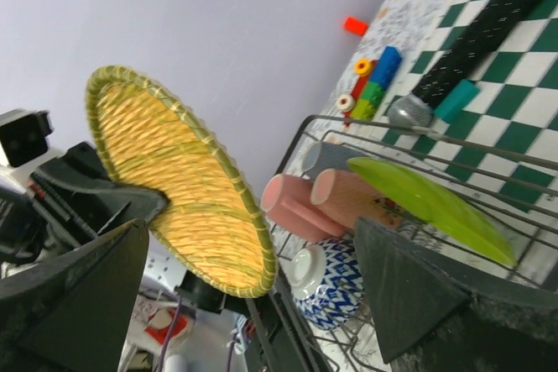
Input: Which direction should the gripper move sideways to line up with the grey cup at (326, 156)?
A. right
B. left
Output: A
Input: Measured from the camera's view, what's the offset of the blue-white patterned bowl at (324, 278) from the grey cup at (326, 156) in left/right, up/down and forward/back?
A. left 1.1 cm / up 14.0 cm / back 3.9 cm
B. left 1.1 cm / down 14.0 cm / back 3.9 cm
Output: B
